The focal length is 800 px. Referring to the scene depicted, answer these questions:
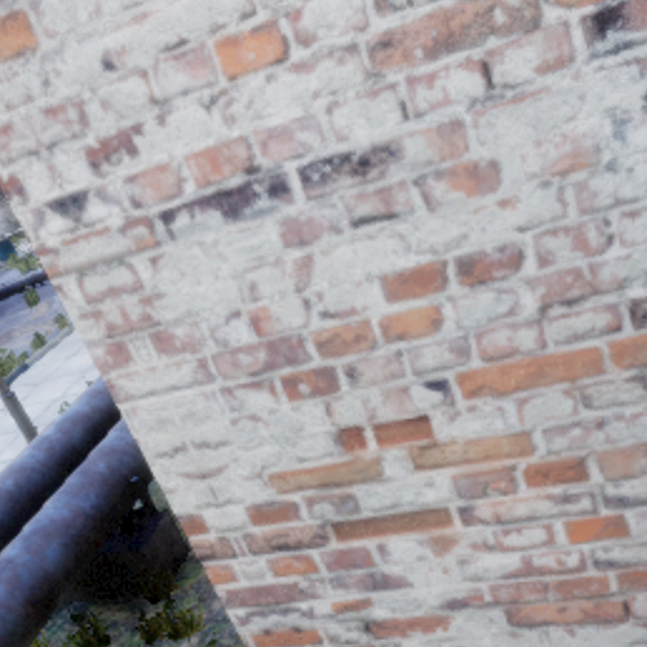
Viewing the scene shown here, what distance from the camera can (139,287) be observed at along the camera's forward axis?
3.82 meters

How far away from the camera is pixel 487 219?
328 cm

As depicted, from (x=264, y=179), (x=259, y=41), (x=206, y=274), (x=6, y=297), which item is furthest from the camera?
(x=6, y=297)

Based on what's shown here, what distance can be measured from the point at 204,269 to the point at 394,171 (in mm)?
973

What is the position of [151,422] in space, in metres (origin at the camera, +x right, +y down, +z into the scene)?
(-0.88, 0.53, 4.13)

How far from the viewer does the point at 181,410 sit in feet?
13.3

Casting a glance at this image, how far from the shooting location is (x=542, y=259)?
328 cm

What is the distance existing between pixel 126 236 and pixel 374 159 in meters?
1.19

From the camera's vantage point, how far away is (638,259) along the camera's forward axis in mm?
3186

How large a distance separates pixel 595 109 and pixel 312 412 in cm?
179

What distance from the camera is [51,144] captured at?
3639mm

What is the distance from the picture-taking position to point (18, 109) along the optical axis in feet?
11.9

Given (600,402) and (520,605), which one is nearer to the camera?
(600,402)

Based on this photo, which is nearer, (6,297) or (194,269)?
(194,269)

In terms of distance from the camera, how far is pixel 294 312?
12.0 feet

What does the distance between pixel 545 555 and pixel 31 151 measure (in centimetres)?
303

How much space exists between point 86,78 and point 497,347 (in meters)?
2.02

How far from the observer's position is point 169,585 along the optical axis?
6.92 m

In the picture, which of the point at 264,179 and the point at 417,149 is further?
the point at 264,179

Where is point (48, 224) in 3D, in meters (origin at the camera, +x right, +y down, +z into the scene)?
(-1.24, -0.42, 3.80)

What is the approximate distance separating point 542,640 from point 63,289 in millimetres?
3044

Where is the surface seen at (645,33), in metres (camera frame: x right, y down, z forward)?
(1.10, -0.96, 2.89)

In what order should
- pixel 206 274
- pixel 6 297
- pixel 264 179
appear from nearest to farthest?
pixel 264 179, pixel 206 274, pixel 6 297
